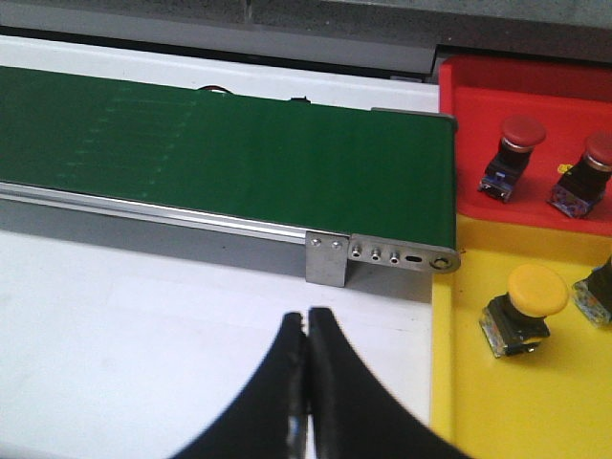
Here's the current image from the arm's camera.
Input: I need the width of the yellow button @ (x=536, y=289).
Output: 0.036 meters.
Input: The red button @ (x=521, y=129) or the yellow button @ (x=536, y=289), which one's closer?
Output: The yellow button.
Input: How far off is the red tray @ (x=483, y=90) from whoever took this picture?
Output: 0.567 meters.
